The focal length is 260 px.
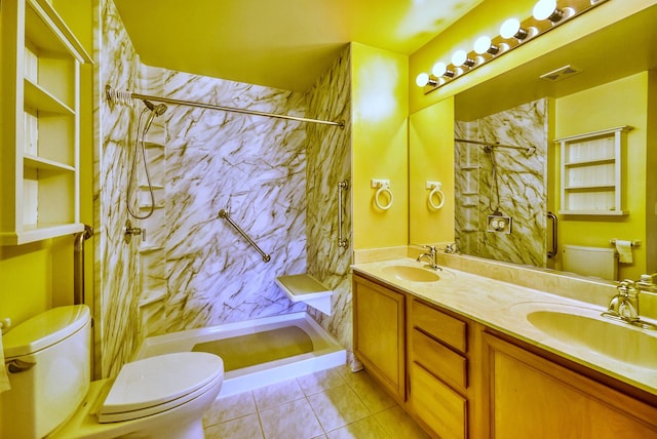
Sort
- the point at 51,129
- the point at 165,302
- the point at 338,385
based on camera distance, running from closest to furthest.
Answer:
the point at 51,129 < the point at 338,385 < the point at 165,302

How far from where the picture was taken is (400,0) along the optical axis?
1.59 meters

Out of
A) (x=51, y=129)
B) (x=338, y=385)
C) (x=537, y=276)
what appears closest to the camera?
(x=51, y=129)

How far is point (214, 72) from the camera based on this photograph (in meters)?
2.44

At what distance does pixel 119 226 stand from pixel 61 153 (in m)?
0.67

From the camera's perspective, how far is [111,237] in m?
1.52

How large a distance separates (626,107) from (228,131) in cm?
274

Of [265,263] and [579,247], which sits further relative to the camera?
[265,263]

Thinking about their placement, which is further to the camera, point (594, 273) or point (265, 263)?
point (265, 263)

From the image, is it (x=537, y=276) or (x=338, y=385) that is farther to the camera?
(x=338, y=385)

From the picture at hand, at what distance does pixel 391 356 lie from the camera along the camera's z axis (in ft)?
5.28

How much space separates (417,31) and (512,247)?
5.37ft

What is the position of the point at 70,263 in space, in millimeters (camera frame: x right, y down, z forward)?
(-1243, 210, 1250)

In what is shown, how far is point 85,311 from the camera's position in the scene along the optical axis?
1.17 m

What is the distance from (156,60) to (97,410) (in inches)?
98.8

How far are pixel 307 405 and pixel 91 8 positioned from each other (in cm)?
258

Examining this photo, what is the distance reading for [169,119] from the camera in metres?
2.39

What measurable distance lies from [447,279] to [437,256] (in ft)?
1.29

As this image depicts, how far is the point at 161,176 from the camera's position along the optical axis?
7.75 feet

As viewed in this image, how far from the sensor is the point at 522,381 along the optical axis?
0.91 m

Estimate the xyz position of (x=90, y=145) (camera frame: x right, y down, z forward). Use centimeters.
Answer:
(-120, -38, 132)

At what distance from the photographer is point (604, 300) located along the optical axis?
3.75 ft

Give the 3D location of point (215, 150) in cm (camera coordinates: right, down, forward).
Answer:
(-111, -68, 255)
